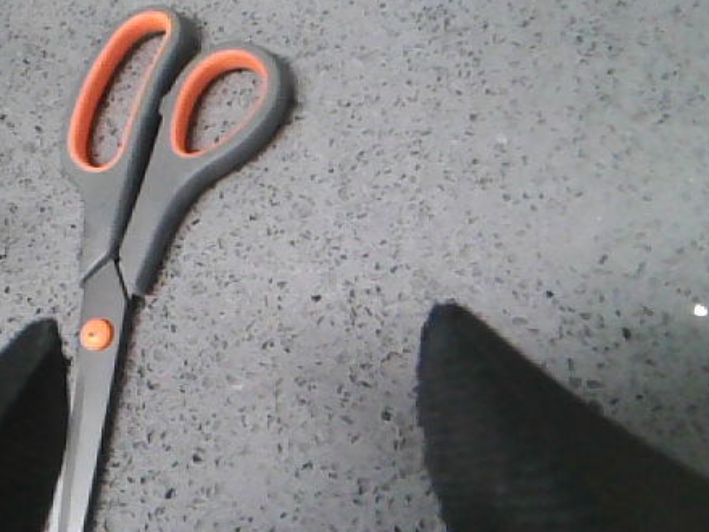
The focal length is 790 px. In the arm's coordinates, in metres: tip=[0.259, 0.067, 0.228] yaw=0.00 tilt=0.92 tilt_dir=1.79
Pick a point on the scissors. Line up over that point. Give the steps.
Scissors: pixel (139, 194)
Going straight down, the gripper lands at: (376, 479)
Error right in the picture ≈ -0.065 m
Error up in the picture ≈ 0.090 m
Picture right, in the arm's axes = (cos(yaw), sin(yaw)) = (cos(0.00), sin(0.00)) = (1.000, 0.000)
Picture up, in the arm's axes = (-sin(yaw), cos(yaw)) = (0.000, 1.000)
Move = error right × picture right + error up × picture up = -0.065 × (1.000, 0.000) + 0.090 × (0.000, 1.000) = (-0.065, 0.090) m
New position = tip + move = (0.259, 0.067) + (-0.065, 0.090) = (0.194, 0.157) m
Length of the move = √((-0.065)² + 0.090²) = 0.111 m
Already lined up (within 0.02 m)? 0.111 ≥ 0.02, so no
